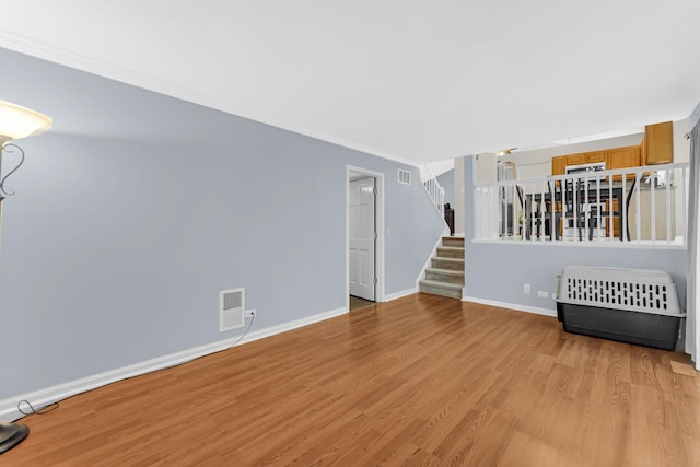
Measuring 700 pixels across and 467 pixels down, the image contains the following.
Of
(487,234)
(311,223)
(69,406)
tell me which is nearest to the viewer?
(69,406)

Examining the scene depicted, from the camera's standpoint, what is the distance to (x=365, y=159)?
15.3ft

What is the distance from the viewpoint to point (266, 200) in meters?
3.36

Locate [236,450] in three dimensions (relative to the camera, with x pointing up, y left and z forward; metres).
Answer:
(-1.17, 0.61, 1.64)

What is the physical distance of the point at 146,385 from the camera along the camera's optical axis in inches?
91.6

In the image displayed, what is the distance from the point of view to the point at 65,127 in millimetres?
2180

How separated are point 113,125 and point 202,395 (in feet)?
7.16

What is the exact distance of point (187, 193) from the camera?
2781 mm

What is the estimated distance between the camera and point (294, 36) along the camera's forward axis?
6.44 feet

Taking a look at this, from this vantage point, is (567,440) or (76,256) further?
(76,256)

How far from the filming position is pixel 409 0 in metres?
1.63

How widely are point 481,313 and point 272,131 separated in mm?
3656

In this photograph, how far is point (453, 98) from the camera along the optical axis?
2.88m

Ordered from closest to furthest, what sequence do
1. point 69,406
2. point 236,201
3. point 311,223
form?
point 69,406, point 236,201, point 311,223

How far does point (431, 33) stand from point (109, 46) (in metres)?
2.17

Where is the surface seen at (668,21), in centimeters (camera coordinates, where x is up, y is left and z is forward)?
(125, -188, 179)

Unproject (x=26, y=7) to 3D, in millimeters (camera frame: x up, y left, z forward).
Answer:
(1277, 1823, 1709)

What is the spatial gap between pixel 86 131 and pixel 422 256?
503 centimetres

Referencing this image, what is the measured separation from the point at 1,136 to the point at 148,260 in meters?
1.17

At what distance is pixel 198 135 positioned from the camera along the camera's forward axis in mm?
2855

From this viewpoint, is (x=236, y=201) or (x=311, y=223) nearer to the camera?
(x=236, y=201)

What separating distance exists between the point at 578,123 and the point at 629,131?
4.13 meters
